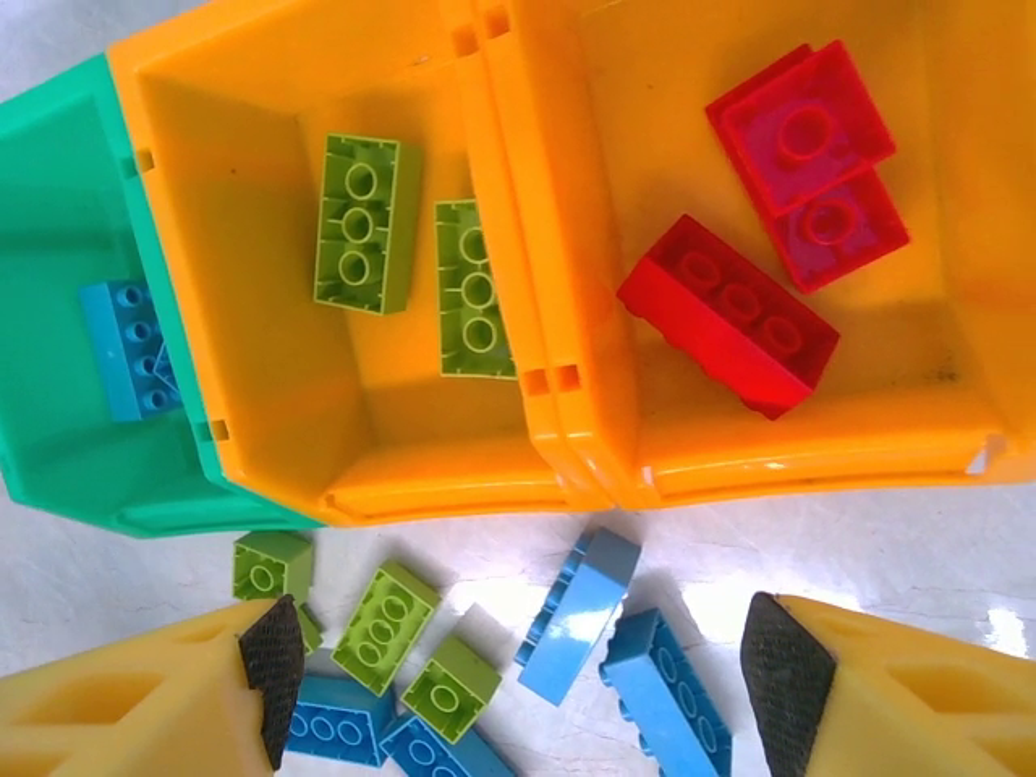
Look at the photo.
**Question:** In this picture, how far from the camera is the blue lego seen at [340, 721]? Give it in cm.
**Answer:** 30.9 cm

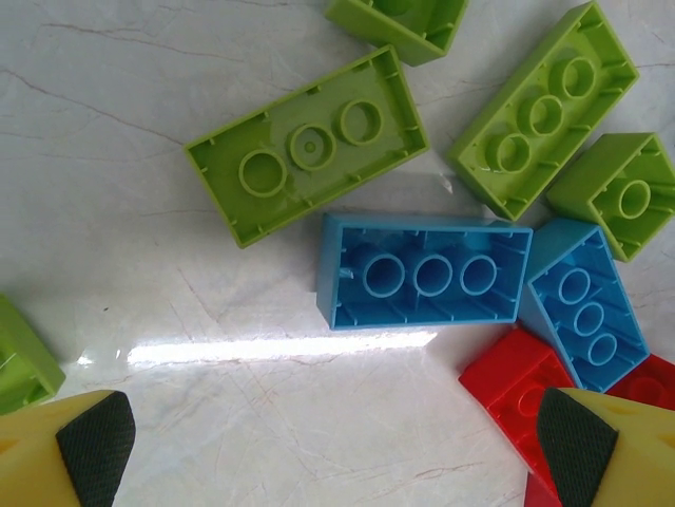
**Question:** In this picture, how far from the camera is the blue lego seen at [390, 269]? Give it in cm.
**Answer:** 12.5 cm

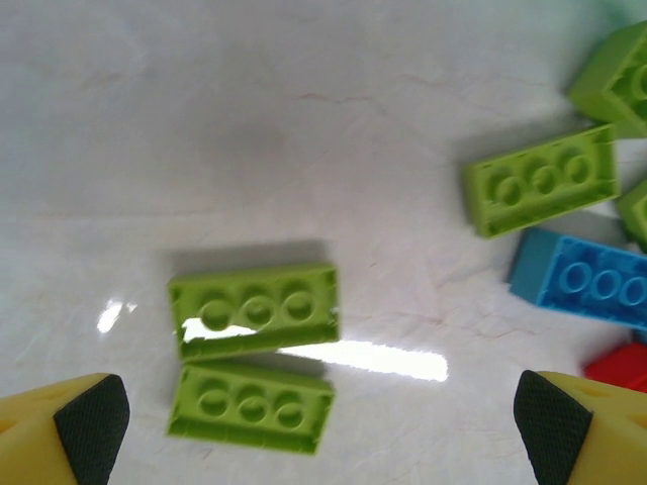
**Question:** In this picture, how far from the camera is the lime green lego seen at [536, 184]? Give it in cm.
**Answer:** 16.5 cm

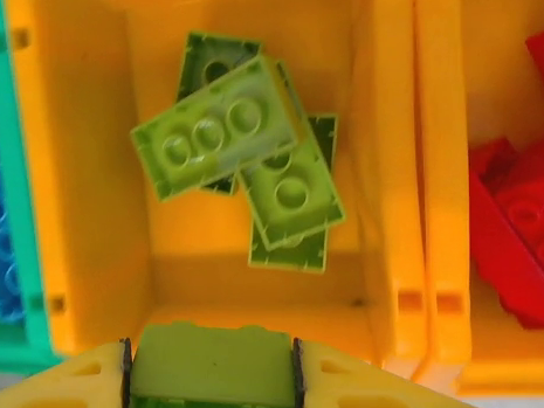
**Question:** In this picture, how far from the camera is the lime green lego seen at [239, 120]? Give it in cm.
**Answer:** 16.1 cm

